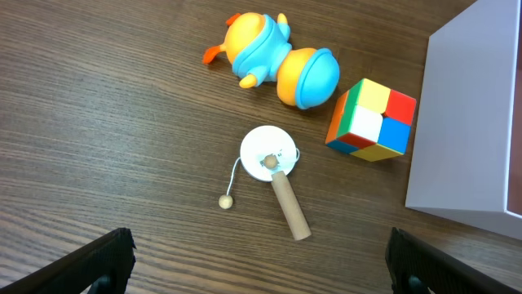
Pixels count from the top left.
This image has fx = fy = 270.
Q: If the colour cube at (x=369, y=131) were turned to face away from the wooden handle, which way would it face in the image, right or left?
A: Right
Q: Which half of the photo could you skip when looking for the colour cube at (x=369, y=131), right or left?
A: Left
